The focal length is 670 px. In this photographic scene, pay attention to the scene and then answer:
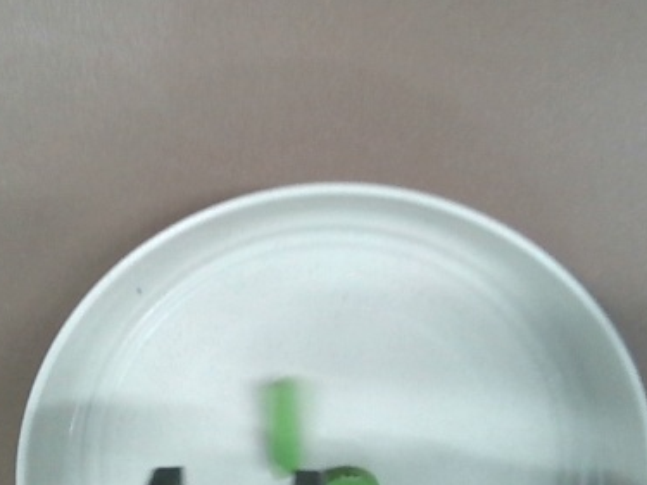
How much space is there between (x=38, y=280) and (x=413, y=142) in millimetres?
131

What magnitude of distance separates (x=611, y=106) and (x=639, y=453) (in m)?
0.109

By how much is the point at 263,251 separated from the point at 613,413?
0.120 metres

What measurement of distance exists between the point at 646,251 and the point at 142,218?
0.165m

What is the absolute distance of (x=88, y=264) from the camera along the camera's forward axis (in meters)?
0.217

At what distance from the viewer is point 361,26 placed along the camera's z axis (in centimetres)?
21.3

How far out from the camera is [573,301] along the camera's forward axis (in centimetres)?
20.2

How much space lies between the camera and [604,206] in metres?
0.222

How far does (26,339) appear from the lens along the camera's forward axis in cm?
21.8

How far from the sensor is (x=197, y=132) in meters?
0.214

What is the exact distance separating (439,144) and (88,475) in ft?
0.523

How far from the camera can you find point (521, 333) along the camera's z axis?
21.3 centimetres

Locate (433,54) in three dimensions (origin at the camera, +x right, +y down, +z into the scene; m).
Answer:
(0.034, -0.059, 0.215)

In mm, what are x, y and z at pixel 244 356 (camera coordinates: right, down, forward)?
(-26, 38, 218)

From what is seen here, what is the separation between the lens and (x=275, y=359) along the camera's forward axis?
219 mm

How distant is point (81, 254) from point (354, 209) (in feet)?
0.299

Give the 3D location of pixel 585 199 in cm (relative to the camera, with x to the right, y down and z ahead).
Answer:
(8.5, -1.4, 22.2)

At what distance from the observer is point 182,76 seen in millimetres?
212
